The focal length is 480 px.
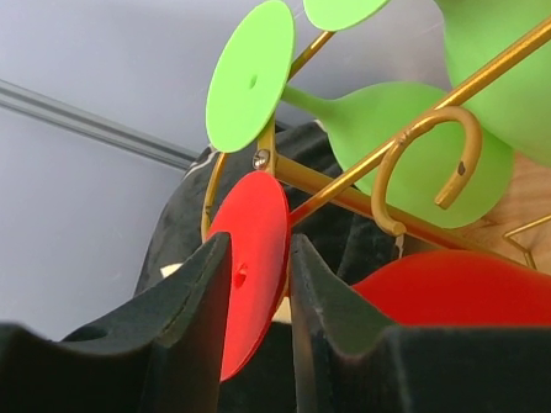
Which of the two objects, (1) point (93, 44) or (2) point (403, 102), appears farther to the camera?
(1) point (93, 44)

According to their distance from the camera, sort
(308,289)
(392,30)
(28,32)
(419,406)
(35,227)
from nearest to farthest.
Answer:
(419,406), (308,289), (392,30), (28,32), (35,227)

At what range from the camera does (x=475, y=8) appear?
0.197m

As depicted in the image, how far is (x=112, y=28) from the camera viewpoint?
511mm

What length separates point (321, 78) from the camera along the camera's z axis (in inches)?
21.19

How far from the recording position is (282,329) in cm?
43.1

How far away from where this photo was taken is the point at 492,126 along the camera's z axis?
0.237 m

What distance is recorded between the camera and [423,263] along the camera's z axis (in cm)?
20.6

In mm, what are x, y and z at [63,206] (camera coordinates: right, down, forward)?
(-325, 0, 736)

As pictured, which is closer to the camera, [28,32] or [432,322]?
[432,322]

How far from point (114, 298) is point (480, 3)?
70.3 centimetres

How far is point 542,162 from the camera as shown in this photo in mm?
251

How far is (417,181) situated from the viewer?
0.866 feet

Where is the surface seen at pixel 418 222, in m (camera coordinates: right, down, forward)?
(0.072, 0.008, 0.241)

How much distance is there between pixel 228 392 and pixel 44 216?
1.458ft

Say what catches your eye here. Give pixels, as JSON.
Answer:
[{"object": "red wine glass", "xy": [469, 287]}]

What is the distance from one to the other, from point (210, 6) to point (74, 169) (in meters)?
0.415

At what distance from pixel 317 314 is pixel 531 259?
416 mm
